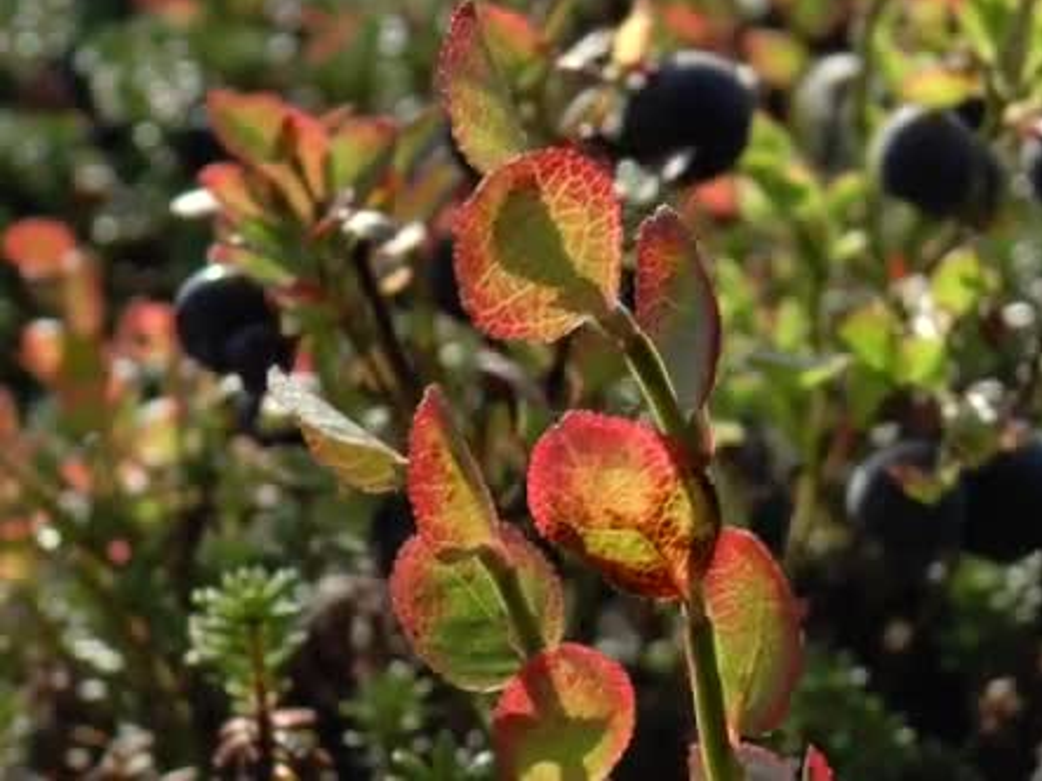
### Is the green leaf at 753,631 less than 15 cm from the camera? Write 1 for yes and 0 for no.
0

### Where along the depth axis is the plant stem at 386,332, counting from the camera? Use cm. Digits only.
24.2

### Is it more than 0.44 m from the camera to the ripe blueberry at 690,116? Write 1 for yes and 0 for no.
0

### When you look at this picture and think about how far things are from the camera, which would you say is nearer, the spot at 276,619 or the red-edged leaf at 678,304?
red-edged leaf at 678,304

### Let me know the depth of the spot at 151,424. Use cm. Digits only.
29.0

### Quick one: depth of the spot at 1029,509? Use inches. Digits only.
9.7

